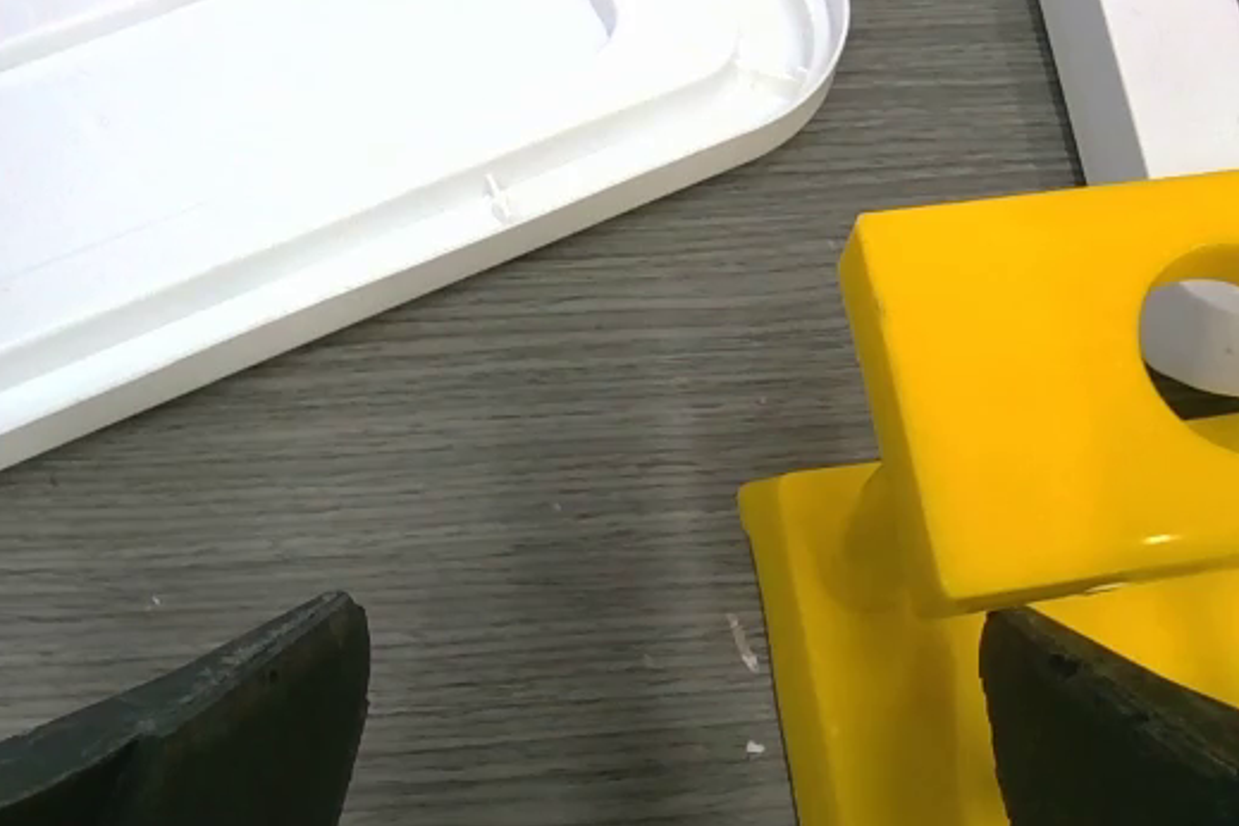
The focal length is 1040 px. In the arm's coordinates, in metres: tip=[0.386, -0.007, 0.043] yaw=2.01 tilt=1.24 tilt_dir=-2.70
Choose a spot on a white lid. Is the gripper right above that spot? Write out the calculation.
White lid: at (91, 151)
Spot straight below the gripper: (674, 661)
Gap right in the image ≈ -0.113 m
Gap up in the image ≈ 0.096 m
Image right, in the arm's axes = (cos(yaw), sin(yaw)) = (cos(2.01), sin(2.01)) = (-0.425, 0.905)
Image up, in the arm's axes = (-sin(yaw), cos(yaw)) = (-0.905, -0.425)
Move = gap right × image right + gap up × image up = -0.113 × (-0.425, 0.905) + 0.096 × (-0.905, -0.425) = (-0.039, -0.143) m
Target = tip + move = (0.386, -0.007) + (-0.039, -0.143) = (0.347, -0.150) m
Distance to move = √((-0.039)² + (-0.143)²) = 0.148 m
Lined up (within 0.02 m)? 0.148 ≥ 0.02, so no
